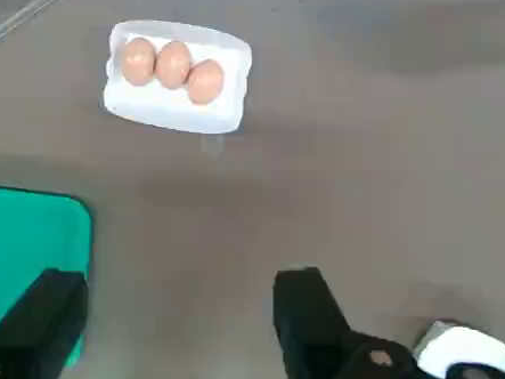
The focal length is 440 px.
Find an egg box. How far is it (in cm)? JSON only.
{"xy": [151, 104], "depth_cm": 55.5}
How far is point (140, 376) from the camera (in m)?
0.67
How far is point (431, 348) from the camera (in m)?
0.63
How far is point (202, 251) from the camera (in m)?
0.62
